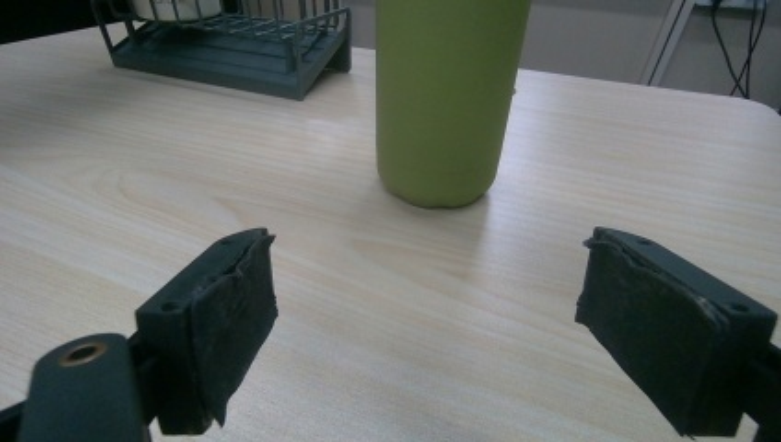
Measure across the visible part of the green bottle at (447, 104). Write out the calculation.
Real size ~ 6.4 cm
Opposite edges: (378, 104), (509, 104)
Size in the image = 509 - 378 = 131 px
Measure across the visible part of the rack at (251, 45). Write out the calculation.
Real size ~ 24.6 cm
Opposite edges: (109, 49), (349, 49)
Size in the image = 349 - 109 = 240 px
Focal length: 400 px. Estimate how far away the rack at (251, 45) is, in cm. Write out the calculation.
Depth = focal length * real size / size in the image = 400 * 24.6 / 240 = 41.0 cm
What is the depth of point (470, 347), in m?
0.153
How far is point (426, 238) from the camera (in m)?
0.204
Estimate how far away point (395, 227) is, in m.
0.211
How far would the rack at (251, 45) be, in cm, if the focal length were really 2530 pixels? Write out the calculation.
Depth = focal length * real size / size in the image = 2530 * 24.6 / 240 = 259.3 cm
